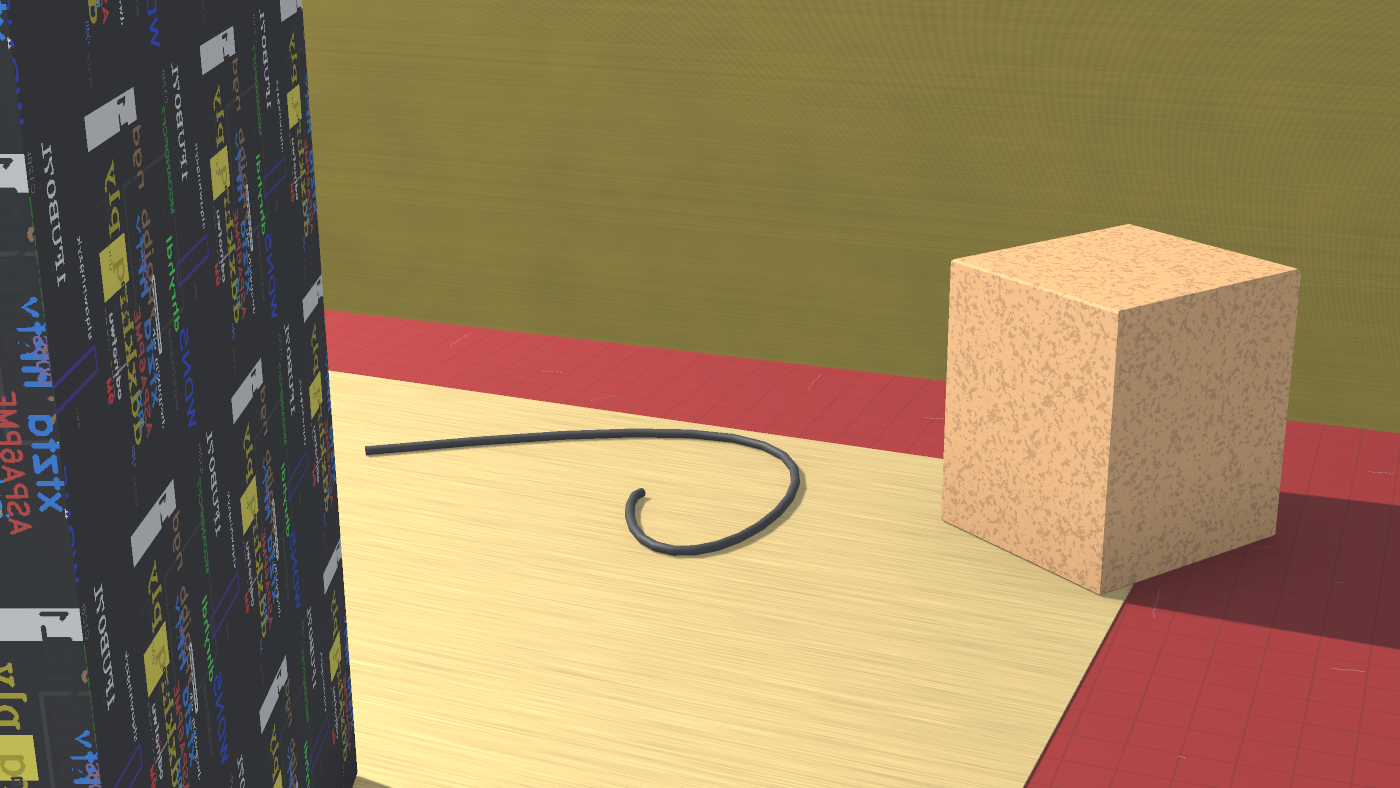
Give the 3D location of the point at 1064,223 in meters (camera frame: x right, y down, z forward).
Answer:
(0.198, -0.093, 1.050)

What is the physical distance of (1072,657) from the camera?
60.6cm

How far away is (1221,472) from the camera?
0.67 metres

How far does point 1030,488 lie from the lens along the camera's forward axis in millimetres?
666

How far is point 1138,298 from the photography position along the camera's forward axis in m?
0.63

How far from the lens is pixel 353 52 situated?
1181 millimetres

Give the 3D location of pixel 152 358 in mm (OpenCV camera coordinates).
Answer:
(-98, -6, 346)

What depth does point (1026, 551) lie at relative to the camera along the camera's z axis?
2.213 feet

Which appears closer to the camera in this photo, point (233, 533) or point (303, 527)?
point (233, 533)

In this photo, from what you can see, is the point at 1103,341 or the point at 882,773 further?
the point at 1103,341

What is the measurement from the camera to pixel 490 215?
118.1 cm

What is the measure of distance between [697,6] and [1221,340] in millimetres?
516

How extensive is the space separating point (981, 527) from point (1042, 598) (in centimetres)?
5.1

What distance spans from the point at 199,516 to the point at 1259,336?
0.41 meters

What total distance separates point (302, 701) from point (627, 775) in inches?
4.27

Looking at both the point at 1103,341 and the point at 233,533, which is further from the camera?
the point at 1103,341

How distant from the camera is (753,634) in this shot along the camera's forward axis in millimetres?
623
